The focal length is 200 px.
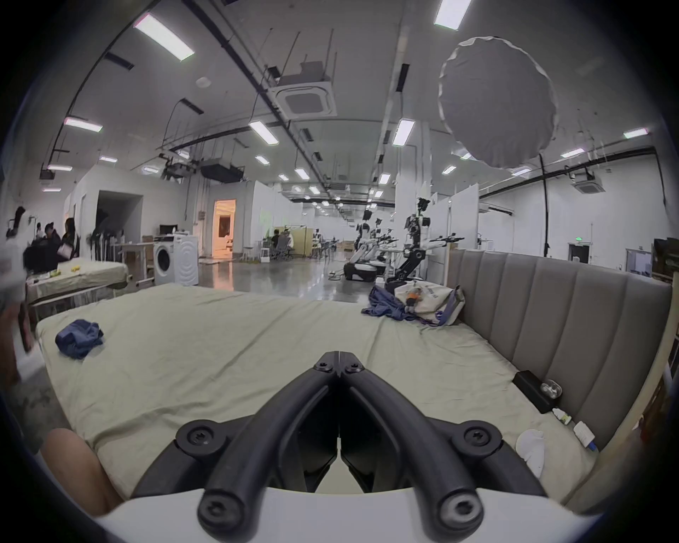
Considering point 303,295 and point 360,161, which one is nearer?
point 303,295

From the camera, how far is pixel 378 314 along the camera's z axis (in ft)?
3.077

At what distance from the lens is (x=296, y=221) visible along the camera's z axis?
7.884m

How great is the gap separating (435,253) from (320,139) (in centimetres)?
616.8

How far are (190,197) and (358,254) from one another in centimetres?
687.9

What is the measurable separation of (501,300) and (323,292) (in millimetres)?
2951

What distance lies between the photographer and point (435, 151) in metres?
5.923

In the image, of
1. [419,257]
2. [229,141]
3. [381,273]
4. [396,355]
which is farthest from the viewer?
[229,141]

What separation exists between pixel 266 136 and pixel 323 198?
154.12 inches

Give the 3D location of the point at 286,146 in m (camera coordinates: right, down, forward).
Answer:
(-1.883, -4.519, 6.185)

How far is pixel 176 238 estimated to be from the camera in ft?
7.580

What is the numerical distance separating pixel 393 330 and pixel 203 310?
0.862 m

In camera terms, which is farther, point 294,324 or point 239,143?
point 239,143

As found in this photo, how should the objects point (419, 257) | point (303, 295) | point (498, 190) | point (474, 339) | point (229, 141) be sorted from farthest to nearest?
1. point (498, 190)
2. point (229, 141)
3. point (303, 295)
4. point (419, 257)
5. point (474, 339)

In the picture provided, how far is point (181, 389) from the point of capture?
0.314 m

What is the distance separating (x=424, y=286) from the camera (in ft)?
3.246

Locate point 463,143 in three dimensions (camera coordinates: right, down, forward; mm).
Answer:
(812, -836, 974)

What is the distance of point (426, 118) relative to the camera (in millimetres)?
4826

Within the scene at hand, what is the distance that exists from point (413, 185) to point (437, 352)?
6254mm

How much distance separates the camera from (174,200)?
562.3 centimetres

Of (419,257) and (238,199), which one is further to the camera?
(238,199)

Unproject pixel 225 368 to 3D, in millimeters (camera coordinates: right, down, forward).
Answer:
(-300, 255, 437)

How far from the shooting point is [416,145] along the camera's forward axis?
17.848 ft
